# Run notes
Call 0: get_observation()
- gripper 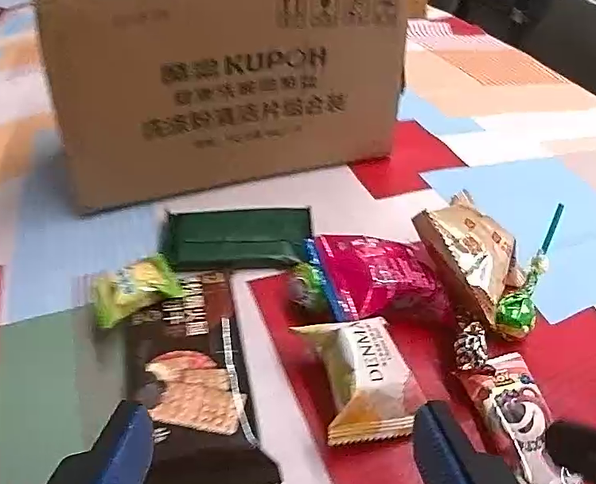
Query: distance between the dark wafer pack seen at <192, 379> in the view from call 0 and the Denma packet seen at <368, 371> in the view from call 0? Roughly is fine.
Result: 0.08 m
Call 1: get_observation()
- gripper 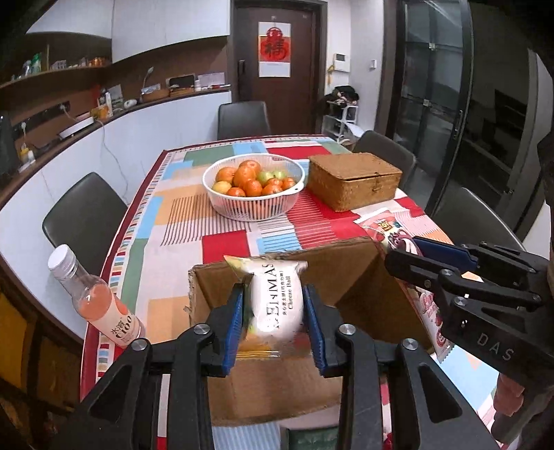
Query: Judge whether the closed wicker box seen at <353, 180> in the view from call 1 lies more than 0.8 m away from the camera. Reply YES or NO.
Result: NO
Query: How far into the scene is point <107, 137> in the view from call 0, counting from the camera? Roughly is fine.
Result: 0.28 m
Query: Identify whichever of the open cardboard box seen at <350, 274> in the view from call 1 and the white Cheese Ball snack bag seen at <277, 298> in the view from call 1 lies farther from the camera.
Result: the open cardboard box
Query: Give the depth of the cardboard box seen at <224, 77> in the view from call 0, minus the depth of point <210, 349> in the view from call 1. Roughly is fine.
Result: 0.22 m
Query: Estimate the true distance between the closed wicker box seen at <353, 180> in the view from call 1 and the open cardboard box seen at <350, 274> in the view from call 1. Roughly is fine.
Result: 0.29 m
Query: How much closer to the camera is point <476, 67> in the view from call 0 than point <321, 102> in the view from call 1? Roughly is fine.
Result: 1.44 m
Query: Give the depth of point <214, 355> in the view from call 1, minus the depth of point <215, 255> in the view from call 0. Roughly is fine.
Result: -0.21 m
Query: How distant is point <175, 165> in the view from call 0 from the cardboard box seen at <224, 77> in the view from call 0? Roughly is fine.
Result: 0.07 m
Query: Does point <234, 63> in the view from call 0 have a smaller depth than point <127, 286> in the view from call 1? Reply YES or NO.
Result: YES
